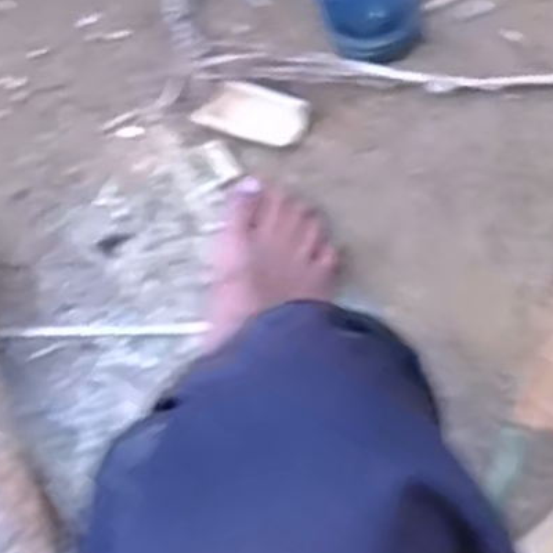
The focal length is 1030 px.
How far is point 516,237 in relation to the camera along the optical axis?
809 millimetres

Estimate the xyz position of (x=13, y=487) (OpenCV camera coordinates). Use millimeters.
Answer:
(-177, 143, 730)

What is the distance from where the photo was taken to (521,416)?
2.465 feet

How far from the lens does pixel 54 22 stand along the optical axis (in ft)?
3.165

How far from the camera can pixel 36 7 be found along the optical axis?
38.41 inches

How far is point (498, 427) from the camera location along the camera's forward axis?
29.59 inches

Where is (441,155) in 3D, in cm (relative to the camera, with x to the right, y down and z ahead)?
(13.7, -10.0, 84.3)

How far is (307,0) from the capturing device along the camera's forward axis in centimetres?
95.5

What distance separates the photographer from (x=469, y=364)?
77.5cm

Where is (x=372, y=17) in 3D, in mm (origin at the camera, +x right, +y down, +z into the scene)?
(84, -226, 893)

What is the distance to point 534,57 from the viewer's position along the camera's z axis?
899 millimetres

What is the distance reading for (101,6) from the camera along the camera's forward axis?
3.160ft
